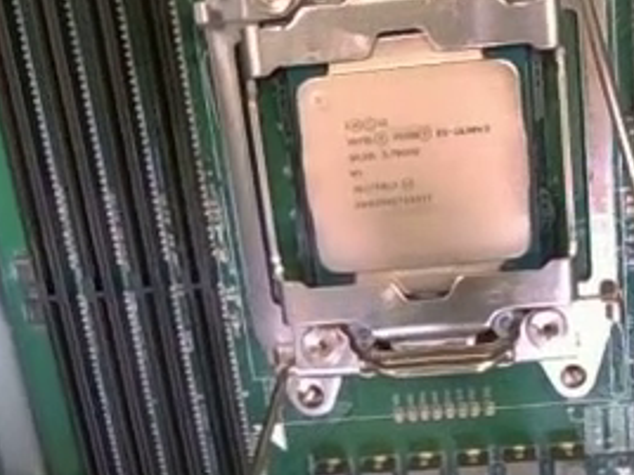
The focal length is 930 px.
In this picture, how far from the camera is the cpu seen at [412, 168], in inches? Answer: I'd estimate 7.1in.
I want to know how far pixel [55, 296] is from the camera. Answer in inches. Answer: It's about 8.0in away.
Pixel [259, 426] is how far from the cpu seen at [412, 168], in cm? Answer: They're about 6.8cm apart.
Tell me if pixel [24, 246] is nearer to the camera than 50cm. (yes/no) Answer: Yes.
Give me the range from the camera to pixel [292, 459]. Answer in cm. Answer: I'd say 20.7cm.
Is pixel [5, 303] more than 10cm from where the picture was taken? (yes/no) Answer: Yes.
